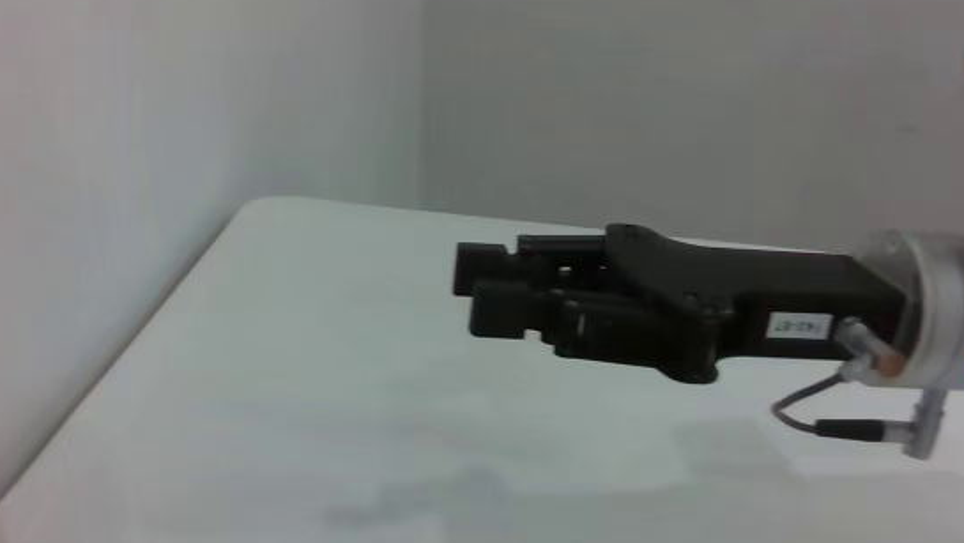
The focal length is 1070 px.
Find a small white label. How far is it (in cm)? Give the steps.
Location: (789, 324)
Edge pixels: (770, 325), (830, 327)
Apparent span = sqrt((830 - 770)^2 + (327 - 325)^2) = 60 px
Physical span: about 2.1 cm
Distance = focal length * physical span / apparent span = 1070 * 2.1 / 60 = 37.5 cm
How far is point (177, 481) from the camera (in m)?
0.471
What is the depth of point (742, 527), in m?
0.458
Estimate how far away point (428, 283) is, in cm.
61.5
